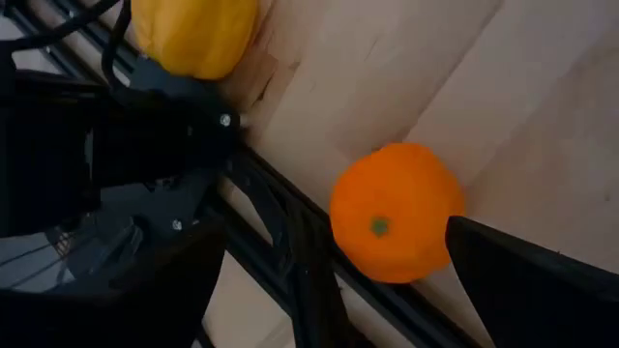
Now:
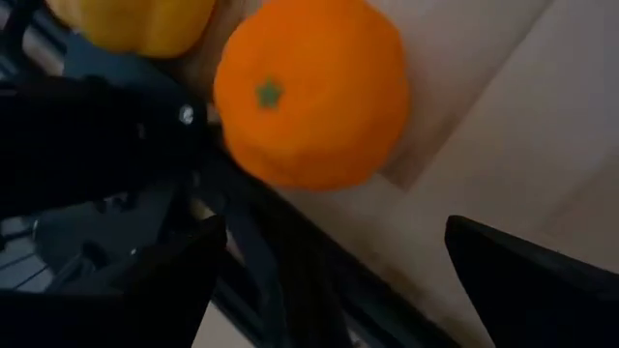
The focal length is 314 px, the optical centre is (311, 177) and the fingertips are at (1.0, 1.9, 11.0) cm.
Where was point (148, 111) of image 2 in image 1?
[195, 116]
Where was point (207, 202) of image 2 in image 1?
[235, 184]
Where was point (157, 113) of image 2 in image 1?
[201, 118]
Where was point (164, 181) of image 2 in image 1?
[204, 168]
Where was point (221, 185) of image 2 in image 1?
[247, 172]
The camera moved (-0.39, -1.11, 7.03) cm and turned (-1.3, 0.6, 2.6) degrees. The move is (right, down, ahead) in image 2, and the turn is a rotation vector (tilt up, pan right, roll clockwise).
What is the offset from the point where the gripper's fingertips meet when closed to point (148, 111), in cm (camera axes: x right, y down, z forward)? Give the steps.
In image 1: (195, 116)
Lens distortion: small
Corrected for the turn = (195, 116) rotated by (1.3, -0.6, -2.6) degrees = (188, 114)
Parallax in x = 188 − 148 = 40 px
Pixels from centre = 188 − 311 = -123 px
Depth = (focal length × move right − pixels from centre × move ahead) / parallax = (314 × (-0.39) − (-123) × 7.03) / 40 = (-122.46 − (-864.69)) / 40 = 742.23 / 40 = 18.6 cm
Right of the camera = (x − centre x) × depth / focal length = (148 − 311) × 18.6 / 314 = -9.7 cm
Down from the camera = (y − centre y) × depth / focal length = (111 − 177) × 18.6 / 314 = -3.9 cm
From the fingertips = (right, down, depth) − fingertips = (-9.7, -3.9, 18.6) − (1.0, 1.9, 11.0) = (-10.7, -5.8, 7.6) cm
Between the fingers? no
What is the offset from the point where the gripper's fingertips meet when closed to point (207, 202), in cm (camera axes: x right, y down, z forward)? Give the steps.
In image 1: (235, 184)
Lens distortion: small
Corrected for the turn = (235, 184) rotated by (1.3, -0.6, -2.6) degrees = (232, 180)
Parallax in x = 232 − 207 = 25 px
Pixels from centre = 232 − 311 = -79 px
Depth = (focal length × move right − pixels from centre × move ahead) / parallax = (314 × (-0.39) − (-79) × 7.03) / 25 = (-122.46 − (-555.37)) / 25 = 432.91 / 25 = 17.3 cm
Right of the camera = (x − centre x) × depth / focal length = (207 − 311) × 17.3 / 314 = -5.7 cm
Down from the camera = (y − centre y) × depth / focal length = (202 − 177) × 17.3 / 314 = 1.4 cm
From the fingertips = (right, down, depth) − fingertips = (-5.7, 1.4, 17.3) − (1.0, 1.9, 11.0) = (-6.7, -0.5, 6.3) cm
Between the fingers? no
